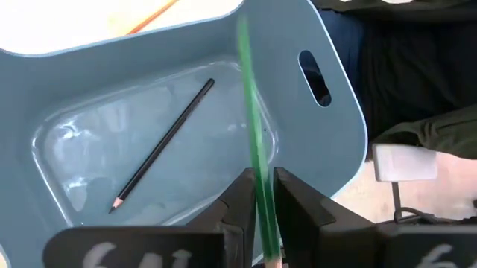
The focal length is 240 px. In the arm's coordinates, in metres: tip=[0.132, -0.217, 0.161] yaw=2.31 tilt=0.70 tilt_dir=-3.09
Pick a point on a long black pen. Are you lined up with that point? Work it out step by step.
Long black pen: pixel (166, 138)
Where the gripper would land if it went straight down: (176, 178)
Offset right in the image ~ -0.012 m
Offset up in the image ~ 0.042 m
Image right, in the arm's axes = (cos(yaw), sin(yaw)) = (cos(2.31), sin(2.31)) = (-0.674, 0.739)
Image up, in the arm's axes = (-sin(yaw), cos(yaw)) = (-0.739, -0.674)
Move = offset right * image right + offset up * image up = -0.012 * (-0.674, 0.739) + 0.042 * (-0.739, -0.674) = (-0.023, -0.037) m
New position = tip + move = (0.132, -0.217) + (-0.023, -0.037) = (0.109, -0.254) m
Distance to move = sqrt((-0.023)**2 + (-0.037)**2) = 0.044 m
Lined up (within 0.02 m)? 0.044 >= 0.02, so no
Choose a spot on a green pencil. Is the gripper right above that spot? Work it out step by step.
Green pencil: pixel (267, 218)
Where the gripper would land if it went straight down: (176, 178)
Offset right in the image ~ -0.007 m (measured parallel to the ground, though from here the point appears right of the landing spot)
Offset up in the image ~ -0.015 m
Image right, in the arm's axes = (cos(yaw), sin(yaw)) = (cos(2.31), sin(2.31)) = (-0.674, 0.739)
Image up, in the arm's axes = (-sin(yaw), cos(yaw)) = (-0.739, -0.674)
Move = offset right * image right + offset up * image up = -0.007 * (-0.674, 0.739) + (-0.015) * (-0.739, -0.674) = (0.016, 0.005) m
New position = tip + move = (0.132, -0.217) + (0.016, 0.005) = (0.148, -0.212) m
Distance to move = sqrt(0.016**2 + 0.005**2) = 0.017 m
Lined up (within 0.02 m)? 0.017 < 0.02, so yes
